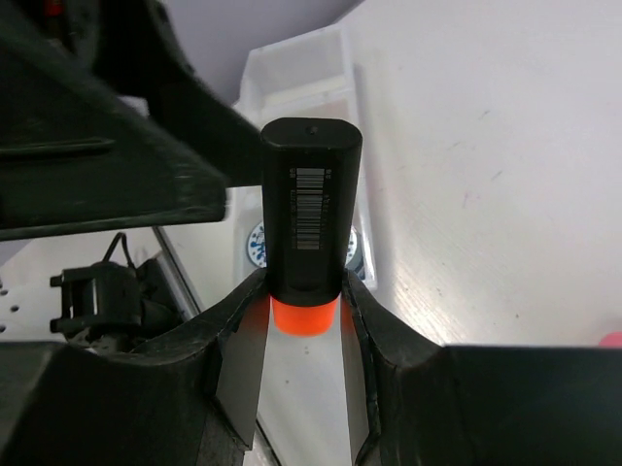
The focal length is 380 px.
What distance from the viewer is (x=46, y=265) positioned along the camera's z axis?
608mm

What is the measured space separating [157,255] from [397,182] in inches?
13.73

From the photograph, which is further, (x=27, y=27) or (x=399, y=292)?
(x=399, y=292)

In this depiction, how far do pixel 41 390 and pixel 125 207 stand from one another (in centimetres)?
8.6

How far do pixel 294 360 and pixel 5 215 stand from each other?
0.361 meters

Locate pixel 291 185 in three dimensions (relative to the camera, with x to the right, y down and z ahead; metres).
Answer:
(-0.007, -0.011, 0.093)

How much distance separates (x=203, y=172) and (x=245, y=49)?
575 millimetres

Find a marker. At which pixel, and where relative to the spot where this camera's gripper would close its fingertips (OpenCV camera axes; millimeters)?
(309, 194), offset (3, -28, -54)

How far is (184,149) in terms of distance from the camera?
0.354 feet

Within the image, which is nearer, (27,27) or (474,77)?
(27,27)

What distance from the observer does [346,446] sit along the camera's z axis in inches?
3.00

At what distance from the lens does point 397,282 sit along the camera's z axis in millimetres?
427

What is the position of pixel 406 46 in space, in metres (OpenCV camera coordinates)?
(0.127, -0.268, 0.551)

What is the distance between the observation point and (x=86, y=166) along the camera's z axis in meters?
0.108

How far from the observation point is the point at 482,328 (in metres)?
0.382

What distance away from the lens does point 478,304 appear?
392 millimetres

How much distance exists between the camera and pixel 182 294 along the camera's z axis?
20.00 inches

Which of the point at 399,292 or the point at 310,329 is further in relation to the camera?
the point at 399,292
